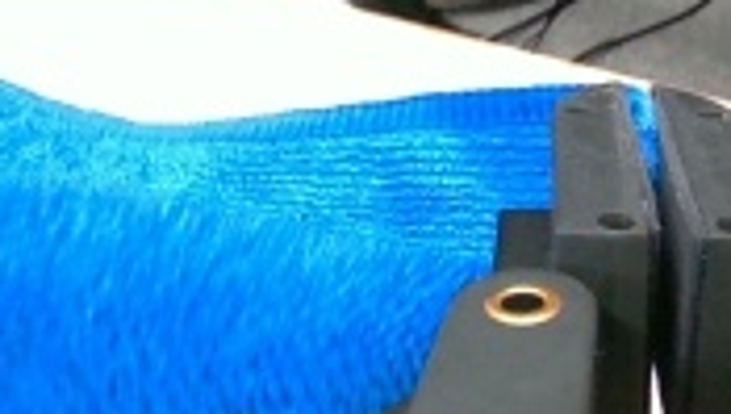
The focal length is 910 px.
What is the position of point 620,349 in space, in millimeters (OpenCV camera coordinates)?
(23, 13, 80)

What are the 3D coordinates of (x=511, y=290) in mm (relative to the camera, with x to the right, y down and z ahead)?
(12, 7, 74)

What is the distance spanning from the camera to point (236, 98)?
0.412 meters

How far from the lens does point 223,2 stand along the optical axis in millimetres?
479

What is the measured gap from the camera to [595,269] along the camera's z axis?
0.258 feet

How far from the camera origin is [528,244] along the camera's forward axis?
0.295 ft

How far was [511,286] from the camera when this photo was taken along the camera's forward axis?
7.4 centimetres

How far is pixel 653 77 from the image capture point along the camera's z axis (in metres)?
1.331

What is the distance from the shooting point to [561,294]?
0.238 ft

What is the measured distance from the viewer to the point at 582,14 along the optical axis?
1486mm

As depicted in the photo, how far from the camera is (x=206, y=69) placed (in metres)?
0.437

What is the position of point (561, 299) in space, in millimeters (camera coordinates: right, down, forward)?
(16, 7, 72)
